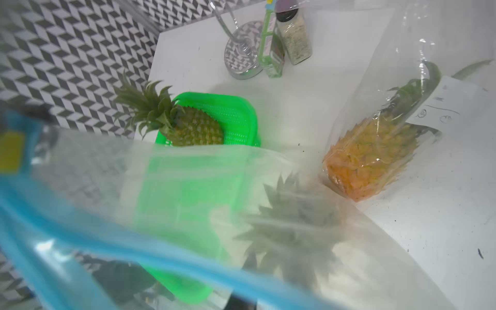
Give the vertical distance between the gripper's pointing direction and the spice jar located at (294, 40) in the hand-mounted camera view.
up by 13.5 cm
Required end-effector translation to the green bottle located at (272, 51)?
right by 2.5 cm, up by 11.8 cm, forward by 36.3 cm
The orange pineapple located at (376, 150) within 12 cm of the fingers' ends? Yes or no?
no
What is the lateral distance, with direction, from the gripper tips to the spice jar located at (294, 40)?
right by 6.7 cm
What's the along-axis gap between the gripper tips and the spice jar located at (294, 40)?
~35.8 cm
